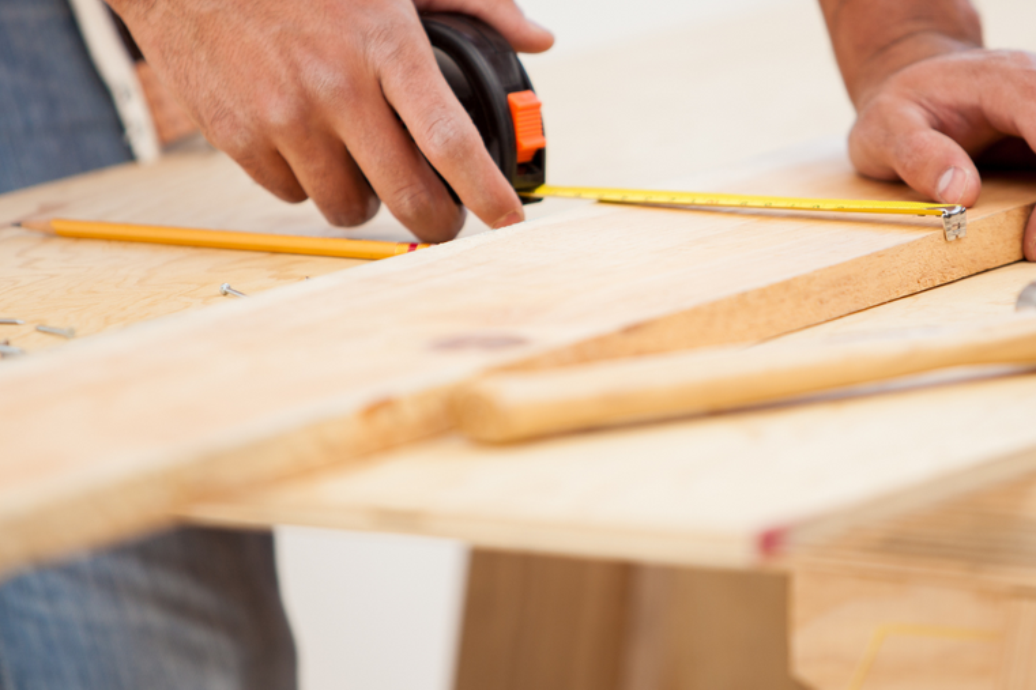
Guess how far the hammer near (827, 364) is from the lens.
69.3 cm
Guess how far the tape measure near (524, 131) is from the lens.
89.6 cm
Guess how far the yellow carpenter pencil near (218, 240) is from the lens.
91.5 cm
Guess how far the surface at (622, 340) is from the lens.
73.0 cm
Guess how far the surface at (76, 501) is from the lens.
61.3 cm
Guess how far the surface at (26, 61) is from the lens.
116.3 cm
